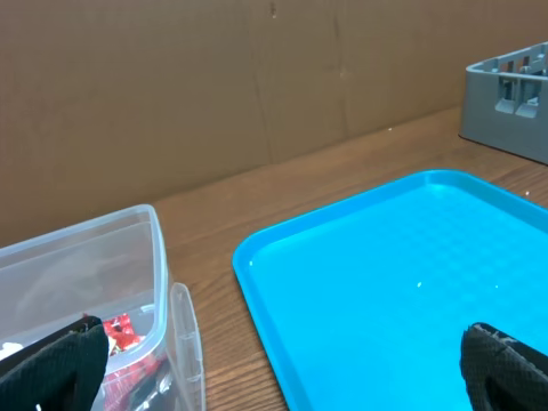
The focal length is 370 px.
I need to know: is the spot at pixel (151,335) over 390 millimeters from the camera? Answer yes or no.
no
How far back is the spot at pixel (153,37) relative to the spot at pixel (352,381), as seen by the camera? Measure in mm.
Roughly 249 millimeters.
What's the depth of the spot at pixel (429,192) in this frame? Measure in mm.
447 millimeters.
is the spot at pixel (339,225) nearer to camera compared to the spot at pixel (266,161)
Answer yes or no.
yes
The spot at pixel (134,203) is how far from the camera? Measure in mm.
Estimated at 602 millimeters.
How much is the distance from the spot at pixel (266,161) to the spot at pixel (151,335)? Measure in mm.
My estimate is 460 millimeters.
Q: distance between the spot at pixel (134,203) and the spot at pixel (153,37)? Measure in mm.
~252 millimeters
